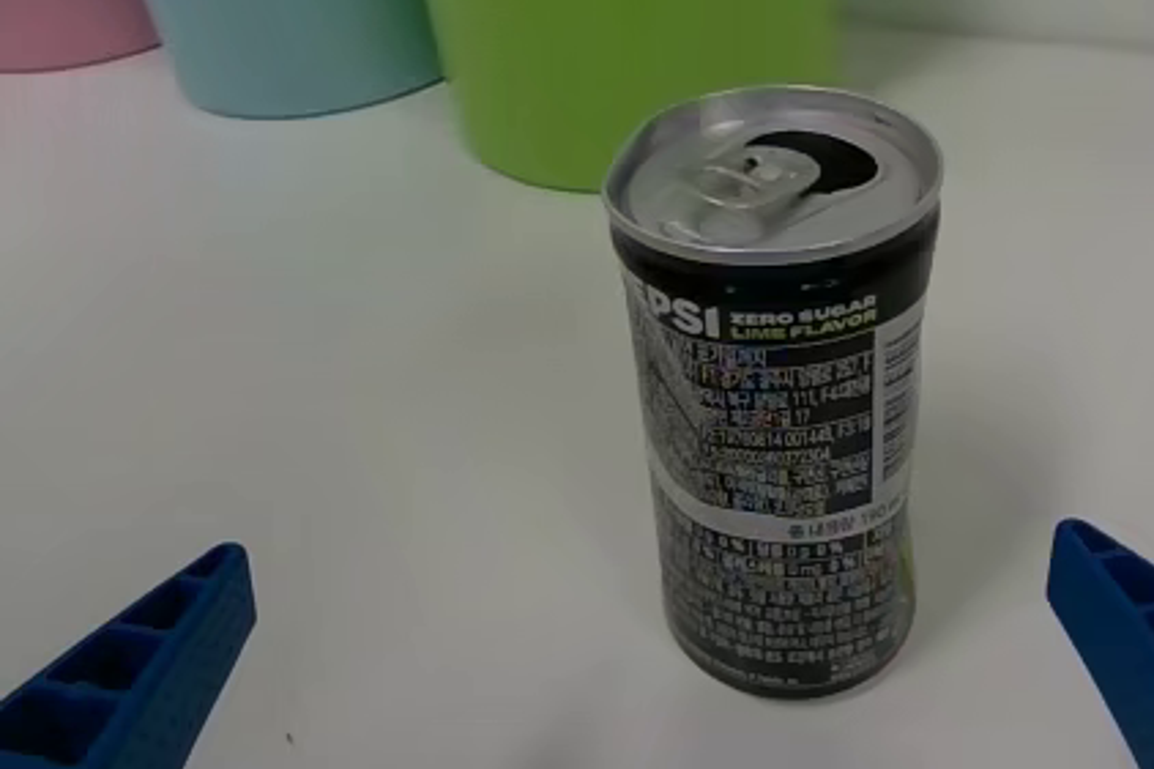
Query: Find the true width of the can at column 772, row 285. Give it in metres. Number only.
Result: 0.043
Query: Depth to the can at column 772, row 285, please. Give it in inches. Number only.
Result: 5.8
